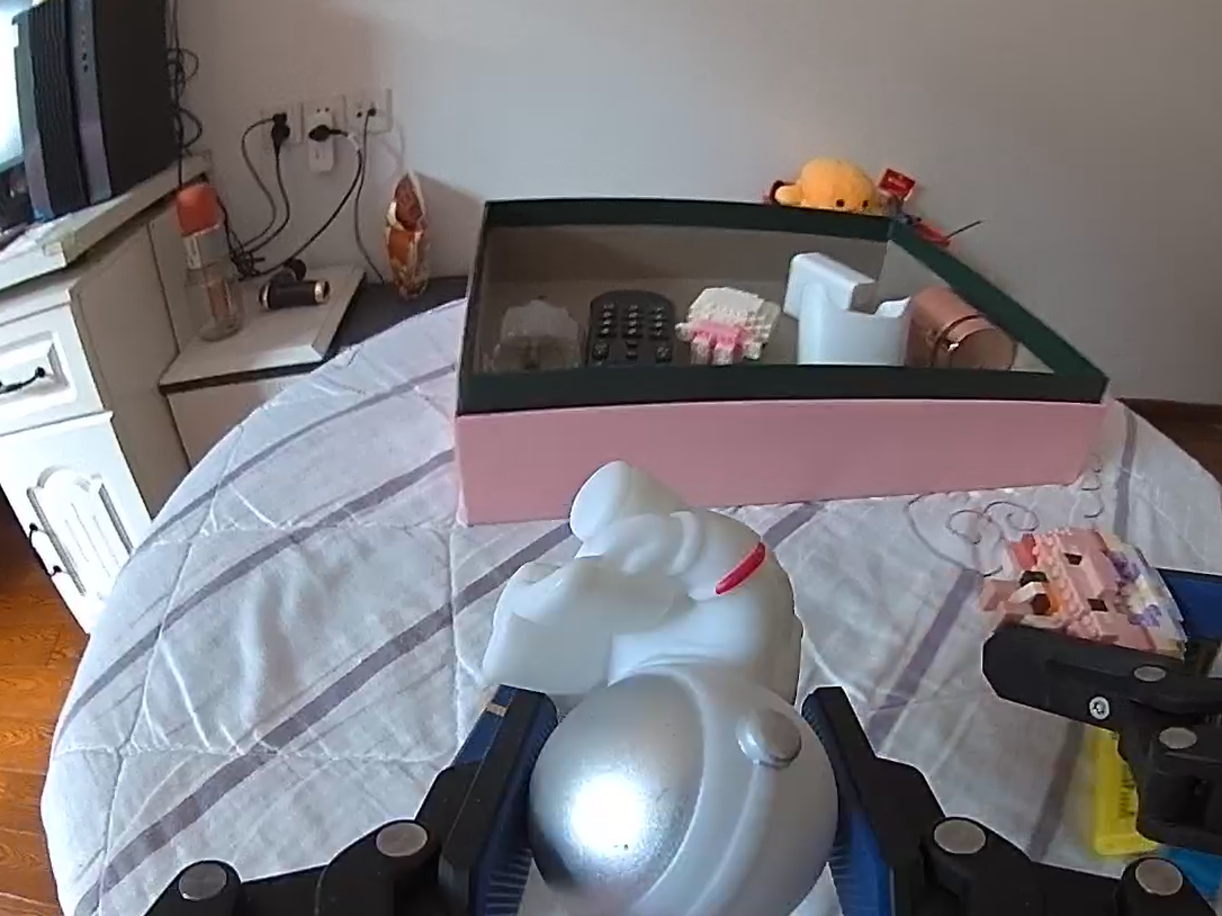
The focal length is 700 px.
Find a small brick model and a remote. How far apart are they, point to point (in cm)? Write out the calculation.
Small brick model: at (731, 324), depth ~ 33.7 cm
Remote: at (630, 330), depth ~ 32.8 cm
Gap across the image ~ 5.0 cm
Depth gap = 33.7 - 32.8 = 0.9 cm
Straight-line distance = sqrt(gap across the image**2 + depth gap**2) = sqrt(5.0**2 + 0.9**2) = 5.1 cm
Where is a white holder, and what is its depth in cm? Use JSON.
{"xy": [847, 323], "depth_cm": 29.4}
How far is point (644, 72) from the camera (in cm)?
108.6
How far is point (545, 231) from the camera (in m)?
0.399
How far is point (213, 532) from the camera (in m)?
0.226
